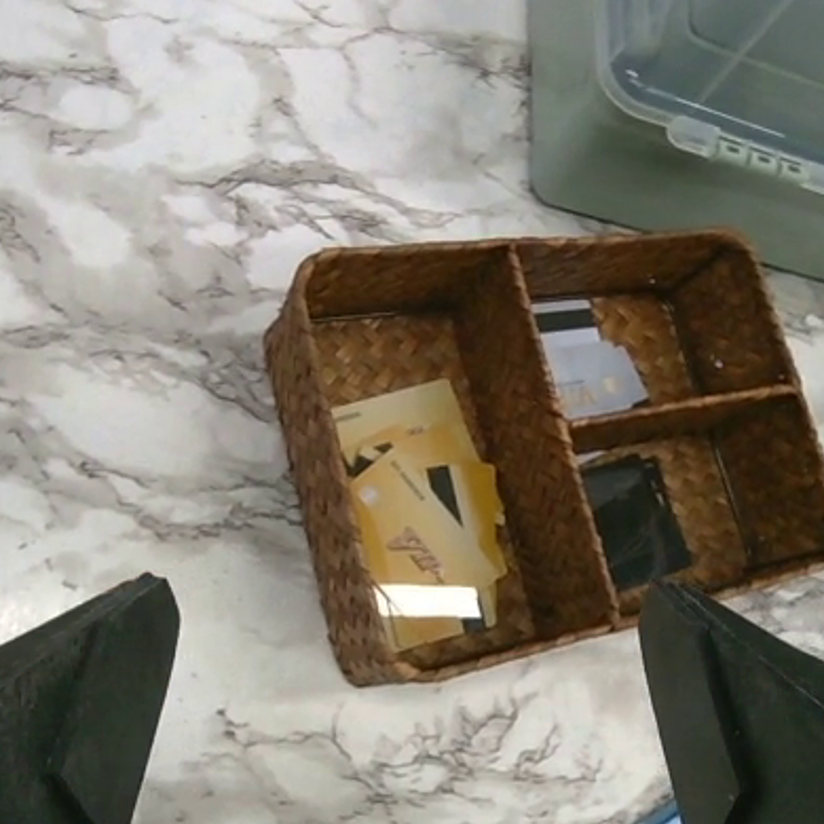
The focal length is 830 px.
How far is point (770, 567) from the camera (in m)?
0.477
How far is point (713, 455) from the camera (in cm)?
50.7
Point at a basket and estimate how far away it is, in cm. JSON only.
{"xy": [387, 317], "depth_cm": 45.0}
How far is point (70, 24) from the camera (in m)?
0.426
